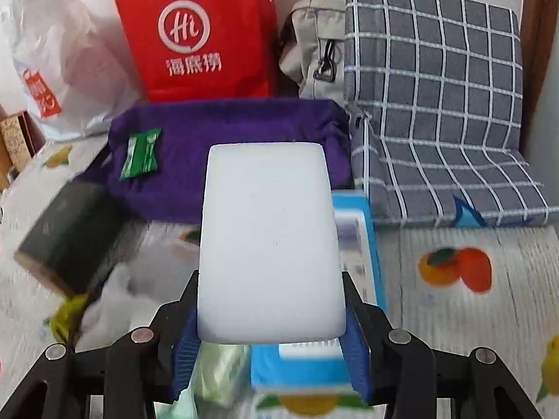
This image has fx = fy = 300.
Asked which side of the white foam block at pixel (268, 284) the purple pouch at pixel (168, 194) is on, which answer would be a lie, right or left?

right

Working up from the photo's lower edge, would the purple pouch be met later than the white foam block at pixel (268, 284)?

yes

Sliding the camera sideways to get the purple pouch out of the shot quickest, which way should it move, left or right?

right

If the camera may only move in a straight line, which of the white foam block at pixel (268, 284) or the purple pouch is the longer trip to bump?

the purple pouch

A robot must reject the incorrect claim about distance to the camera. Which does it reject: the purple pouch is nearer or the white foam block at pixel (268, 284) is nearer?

the purple pouch is nearer

